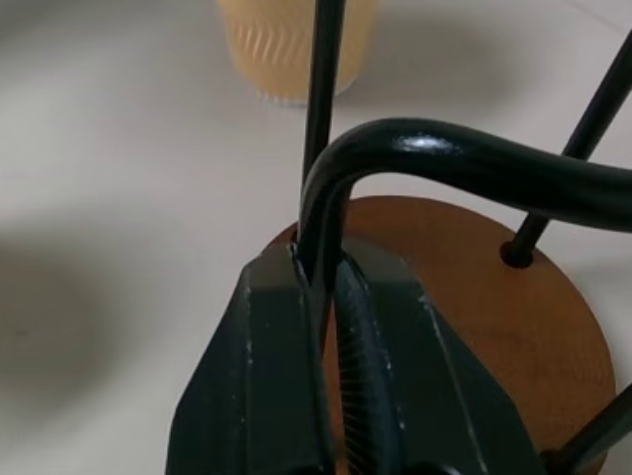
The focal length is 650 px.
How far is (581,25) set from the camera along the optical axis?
0.949 ft

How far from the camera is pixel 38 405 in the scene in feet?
0.666

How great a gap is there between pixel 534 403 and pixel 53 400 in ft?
0.483

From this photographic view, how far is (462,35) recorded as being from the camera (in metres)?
0.285

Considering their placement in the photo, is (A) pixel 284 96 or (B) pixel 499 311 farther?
(A) pixel 284 96

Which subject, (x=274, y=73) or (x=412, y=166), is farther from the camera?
(x=274, y=73)

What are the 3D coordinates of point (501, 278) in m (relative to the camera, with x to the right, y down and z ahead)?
(0.059, 0.013, 0.219)

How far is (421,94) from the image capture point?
0.878 feet

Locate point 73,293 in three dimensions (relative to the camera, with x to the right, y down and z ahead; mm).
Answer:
(-85, 20, 221)

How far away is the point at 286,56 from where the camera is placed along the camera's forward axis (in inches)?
9.35

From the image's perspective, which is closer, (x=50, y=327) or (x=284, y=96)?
(x=50, y=327)

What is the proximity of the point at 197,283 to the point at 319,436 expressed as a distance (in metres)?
0.167

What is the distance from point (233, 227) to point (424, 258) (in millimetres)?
68

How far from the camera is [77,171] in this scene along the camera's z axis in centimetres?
24.5

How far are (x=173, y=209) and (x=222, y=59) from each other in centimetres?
7.7

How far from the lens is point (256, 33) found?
0.755ft

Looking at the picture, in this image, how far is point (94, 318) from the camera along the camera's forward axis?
0.712 feet
